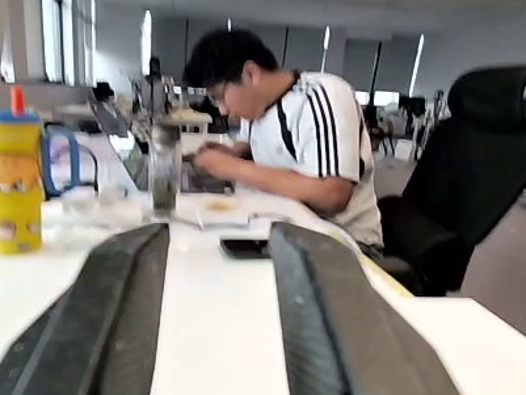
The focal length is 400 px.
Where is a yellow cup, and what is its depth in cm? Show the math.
Pixel: (11, 142)
Opposite edges: (23, 116), (33, 249)
Size in pixels = sqrt((33 - 23)^2 + (249 - 116)^2) = 133 px
True size: about 19.3 cm
Distance from the camera = focal length * true size / size in pixels = 400 * 19.3 / 133 = 58.0 cm
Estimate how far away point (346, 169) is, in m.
0.964
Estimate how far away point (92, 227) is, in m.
0.694
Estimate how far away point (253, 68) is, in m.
1.089
